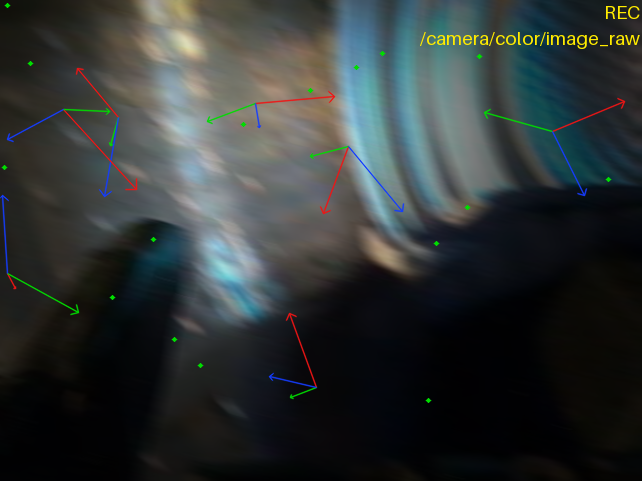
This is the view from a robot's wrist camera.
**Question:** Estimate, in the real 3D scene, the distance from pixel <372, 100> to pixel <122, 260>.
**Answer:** 39.6cm

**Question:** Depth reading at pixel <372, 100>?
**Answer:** 44.0cm

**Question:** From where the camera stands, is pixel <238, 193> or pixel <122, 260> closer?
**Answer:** pixel <122, 260>

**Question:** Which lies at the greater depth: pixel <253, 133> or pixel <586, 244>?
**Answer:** pixel <253, 133>

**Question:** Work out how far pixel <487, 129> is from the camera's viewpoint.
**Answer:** 43.2cm

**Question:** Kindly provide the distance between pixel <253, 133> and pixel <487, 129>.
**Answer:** 20.4cm

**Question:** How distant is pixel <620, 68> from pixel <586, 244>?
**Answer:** 37.6cm

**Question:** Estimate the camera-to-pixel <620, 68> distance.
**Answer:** 38.9cm

